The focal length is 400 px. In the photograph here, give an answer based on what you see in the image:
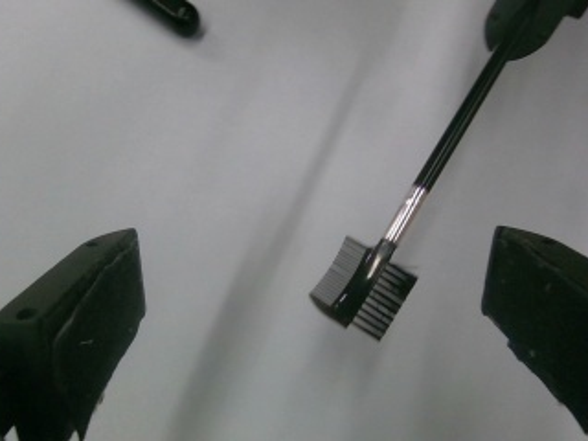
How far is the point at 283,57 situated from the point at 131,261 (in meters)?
0.159

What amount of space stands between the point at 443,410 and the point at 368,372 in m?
0.033

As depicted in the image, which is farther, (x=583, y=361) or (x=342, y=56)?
(x=342, y=56)

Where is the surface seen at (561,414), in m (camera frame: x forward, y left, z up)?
(0.168, -0.110, -0.080)

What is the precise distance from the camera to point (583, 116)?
218 mm

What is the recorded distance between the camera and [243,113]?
197 millimetres

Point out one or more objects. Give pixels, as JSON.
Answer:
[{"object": "thin brush", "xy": [403, 214]}]

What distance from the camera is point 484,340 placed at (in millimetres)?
174

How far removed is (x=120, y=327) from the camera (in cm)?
8.1

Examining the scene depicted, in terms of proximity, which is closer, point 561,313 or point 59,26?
point 561,313

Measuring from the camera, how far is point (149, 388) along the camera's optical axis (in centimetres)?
15.4

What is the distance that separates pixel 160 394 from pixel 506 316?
0.127 meters

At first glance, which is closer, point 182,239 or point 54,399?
point 54,399

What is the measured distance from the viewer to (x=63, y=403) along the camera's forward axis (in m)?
0.060

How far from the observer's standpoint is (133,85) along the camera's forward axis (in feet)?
0.640

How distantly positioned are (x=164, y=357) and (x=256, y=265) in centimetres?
5.3

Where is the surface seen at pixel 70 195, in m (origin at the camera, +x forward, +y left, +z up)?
(0.174, 0.101, 0.011)

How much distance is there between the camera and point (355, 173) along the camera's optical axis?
0.193 m
